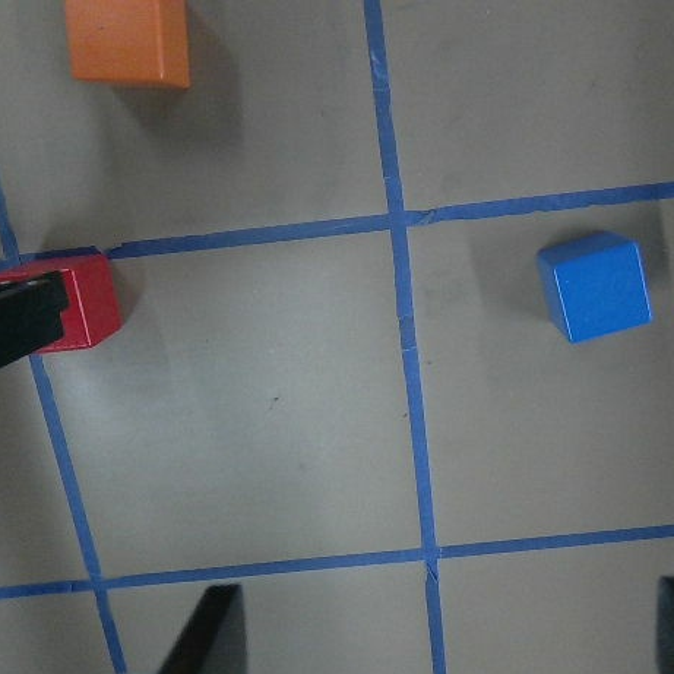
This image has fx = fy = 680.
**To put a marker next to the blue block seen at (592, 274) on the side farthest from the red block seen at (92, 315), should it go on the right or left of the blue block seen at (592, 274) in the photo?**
right

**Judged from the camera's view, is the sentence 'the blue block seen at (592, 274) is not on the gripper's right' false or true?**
false

